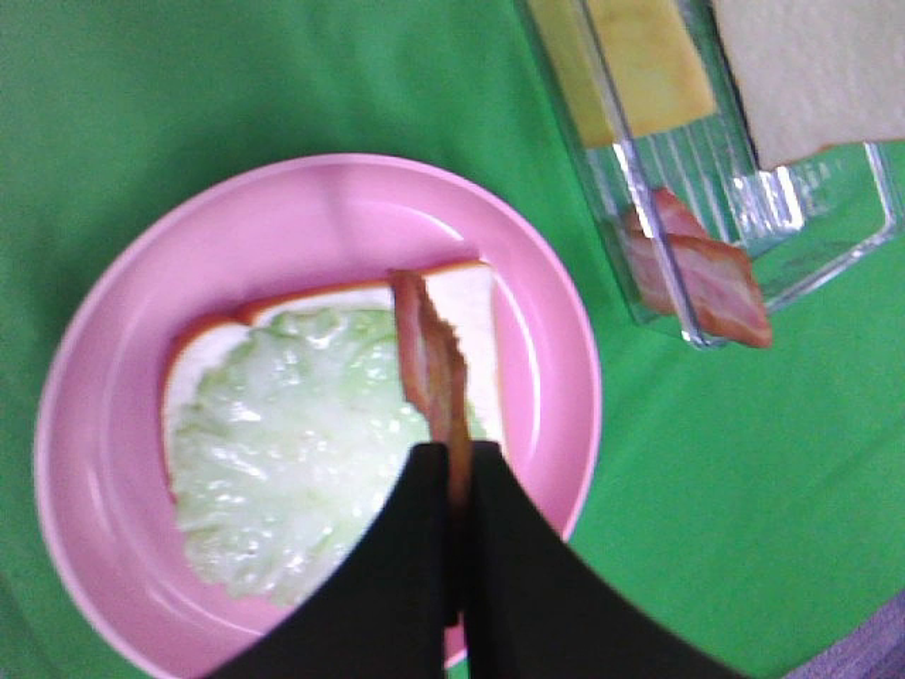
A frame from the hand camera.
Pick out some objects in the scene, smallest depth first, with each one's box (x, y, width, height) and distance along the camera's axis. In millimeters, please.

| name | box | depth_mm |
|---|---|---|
| pink plate | [35, 154, 567, 524] | 246 |
| yellow cheese slice | [529, 0, 187, 147] | 259 |
| white bread slice | [161, 262, 344, 189] | 283 |
| white bread slice | [713, 0, 192, 170] | 319 |
| clear plastic container | [522, 0, 383, 348] | 382 |

